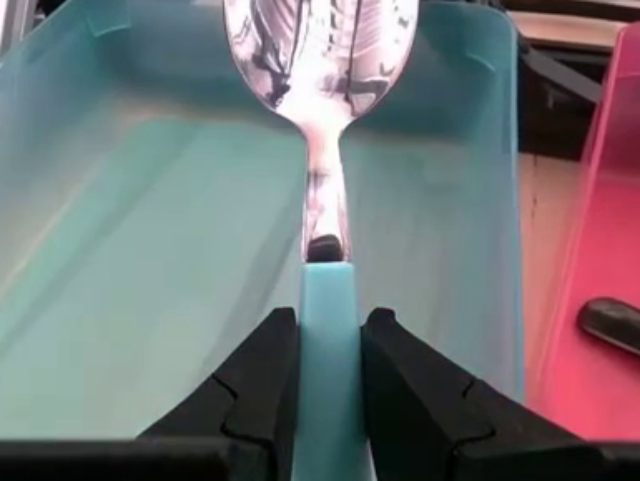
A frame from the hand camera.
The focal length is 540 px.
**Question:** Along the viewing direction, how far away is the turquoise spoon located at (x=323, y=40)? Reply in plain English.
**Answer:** Roughly 11.7 cm from the viewpoint.

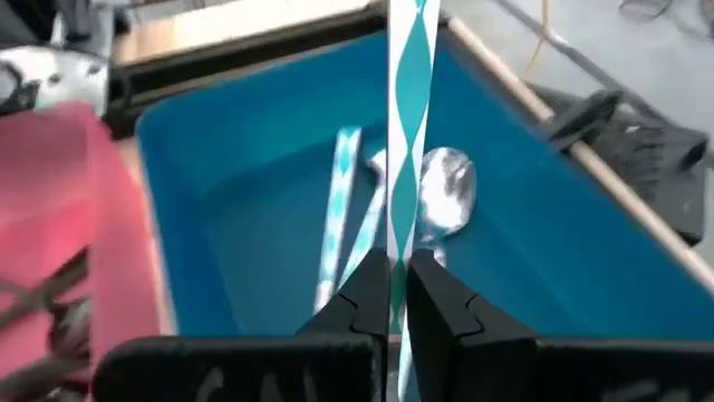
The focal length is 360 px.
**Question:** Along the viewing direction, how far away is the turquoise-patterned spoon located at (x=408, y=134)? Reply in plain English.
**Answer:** Roughly 9.1 cm from the viewpoint.

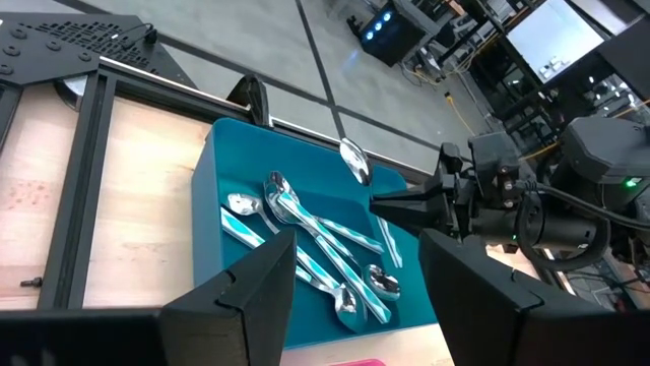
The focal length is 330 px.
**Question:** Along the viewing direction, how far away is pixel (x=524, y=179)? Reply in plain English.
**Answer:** Roughly 27.4 cm from the viewpoint.

